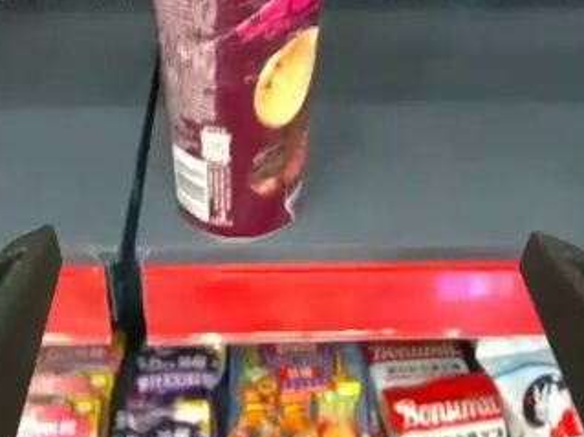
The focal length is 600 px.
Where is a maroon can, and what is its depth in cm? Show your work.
Position in the image: (237, 85)
Edges: (163, 88), (312, 88)
Apparent size = 312 − 163 = 149 px
Physical size ≈ 6.3 cm
Distance = focal length × physical size / apparent size = 600 × 6.3 / 149 = 25.4 cm
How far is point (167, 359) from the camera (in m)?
0.690
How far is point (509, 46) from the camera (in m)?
0.438
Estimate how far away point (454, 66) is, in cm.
42.0
